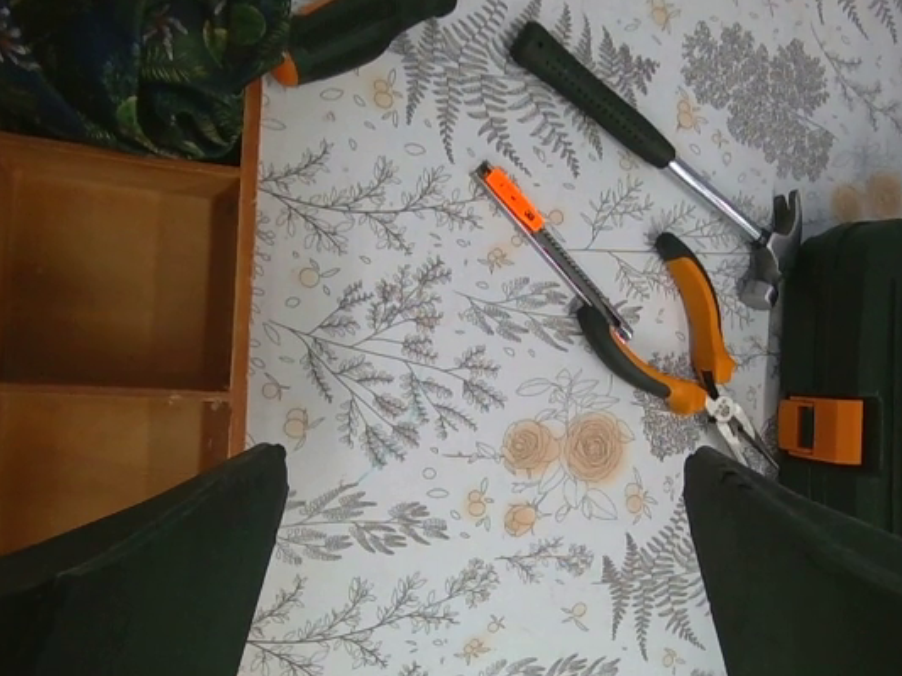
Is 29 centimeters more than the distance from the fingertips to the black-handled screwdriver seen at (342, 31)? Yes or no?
yes
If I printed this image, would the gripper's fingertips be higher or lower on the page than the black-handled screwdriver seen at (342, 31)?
In the image, the gripper's fingertips appear lower than the black-handled screwdriver seen at (342, 31).
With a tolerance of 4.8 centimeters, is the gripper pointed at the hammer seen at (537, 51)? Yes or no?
yes
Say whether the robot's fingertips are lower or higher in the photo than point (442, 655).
In the photo, the robot's fingertips appear higher than point (442, 655).
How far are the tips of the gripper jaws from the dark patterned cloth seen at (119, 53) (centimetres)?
The fingertips are 17.8 centimeters from the dark patterned cloth.
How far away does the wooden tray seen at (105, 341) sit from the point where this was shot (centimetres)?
Around 26.7 centimeters.
